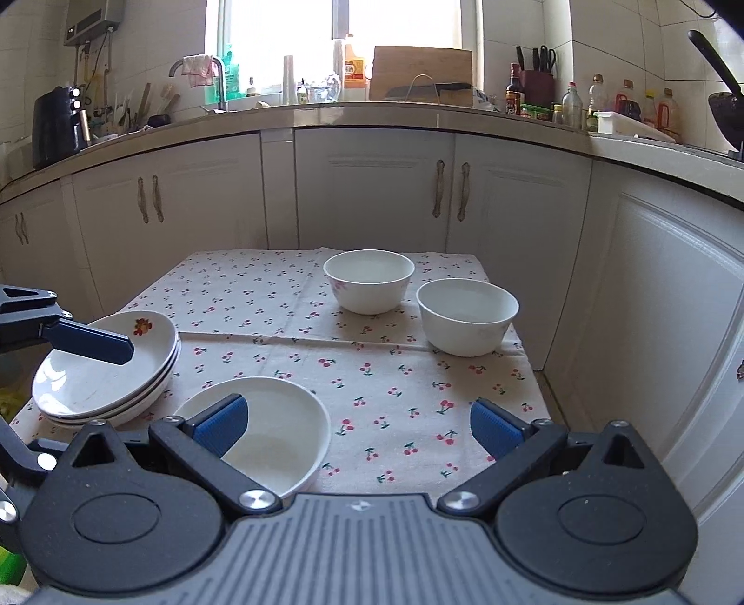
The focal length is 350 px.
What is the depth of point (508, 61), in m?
0.915
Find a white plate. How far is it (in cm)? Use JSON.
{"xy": [70, 385], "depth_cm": 27.9}
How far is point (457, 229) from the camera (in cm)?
81.2
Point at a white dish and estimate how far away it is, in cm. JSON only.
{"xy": [448, 301], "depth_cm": 39.0}
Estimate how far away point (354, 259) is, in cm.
46.2
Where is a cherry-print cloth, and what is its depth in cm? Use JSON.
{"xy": [246, 312], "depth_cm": 43.6}
